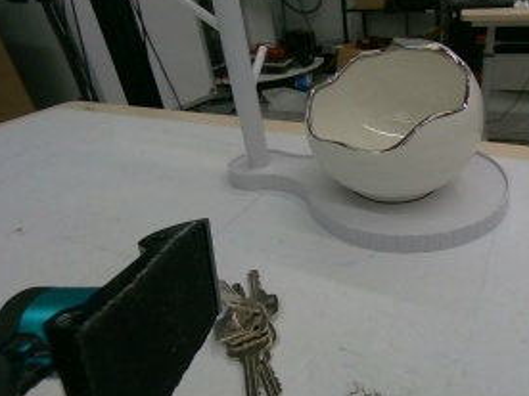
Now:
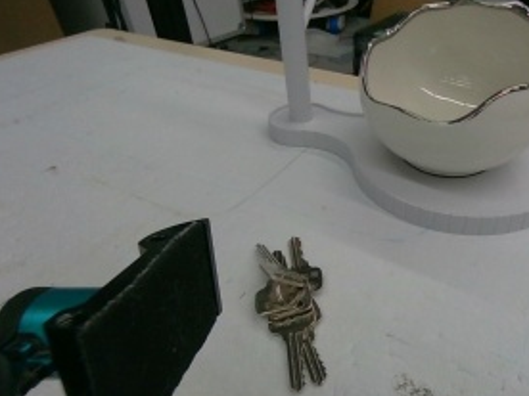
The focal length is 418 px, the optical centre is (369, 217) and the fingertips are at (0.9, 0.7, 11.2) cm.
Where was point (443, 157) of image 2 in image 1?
[386, 184]
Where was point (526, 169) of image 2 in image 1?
[465, 188]
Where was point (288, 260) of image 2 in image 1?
[246, 290]
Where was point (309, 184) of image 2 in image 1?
[267, 222]
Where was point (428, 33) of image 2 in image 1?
[364, 77]
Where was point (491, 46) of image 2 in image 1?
[422, 83]
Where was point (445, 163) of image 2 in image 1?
[389, 189]
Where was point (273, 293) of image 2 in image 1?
[230, 321]
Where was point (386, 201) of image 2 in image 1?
[338, 230]
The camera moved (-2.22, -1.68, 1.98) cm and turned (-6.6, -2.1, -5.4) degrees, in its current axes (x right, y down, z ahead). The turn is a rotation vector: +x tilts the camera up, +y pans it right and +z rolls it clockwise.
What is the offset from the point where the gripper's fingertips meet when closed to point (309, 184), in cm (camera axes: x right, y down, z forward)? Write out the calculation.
Same point in image 1: (267, 222)
Lens distortion: small
With the camera's turn undone = (267, 222) rotated by (6.6, 2.1, 5.4) degrees = (285, 165)
Shift in x = 285 - 309 = -24 px
Pixels from centre = 285 - 369 = -84 px
Depth = (focal length · move right - pixels from centre · move ahead) / shift = (418 · (-2.22) - (-84) · 1.98) / (-24) = (-927.96 - (-166.32)) / (-24) = -761.64 / (-24) = 31.7 cm
Right of the camera = (x - centre x) · depth / focal length = (309 - 369) · 31.7 / 418 = -4.6 cm
Down from the camera = (y - centre y) · depth / focal length = (184 - 217) · 31.7 / 418 = -2.5 cm
Offset = (right, down, depth) - fingertips = (-4.6, -2.5, 31.7) - (0.9, 0.7, 11.2) = (-5.5, -3.2, 20.5) cm
Between the fingers? no
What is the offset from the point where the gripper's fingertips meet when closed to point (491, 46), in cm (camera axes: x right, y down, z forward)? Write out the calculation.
Same point in image 1: (422, 83)
Lens distortion: small
With the camera's turn undone = (422, 83) rotated by (6.6, 2.1, 5.4) degrees = (456, 33)
Shift in x = 456 - 491 = -35 px
Pixels from centre = 456 - 369 = 87 px
Depth = (focal length · move right - pixels from centre · move ahead) / shift = (418 · (-2.22) - 87 · 1.98) / (-35) = (-927.96 - 172.26) / (-35) = -1100.22 / (-35) = 31.4 cm
Right of the camera = (x - centre x) · depth / focal length = (491 - 369) · 31.4 / 418 = 9.2 cm
Down from the camera = (y - centre y) · depth / focal length = (46 - 217) · 31.4 / 418 = -12.8 cm
Offset = (right, down, depth) - fingertips = (9.2, -12.8, 31.4) - (0.9, 0.7, 11.2) = (8.3, -13.5, 20.2) cm
Between the fingers? no
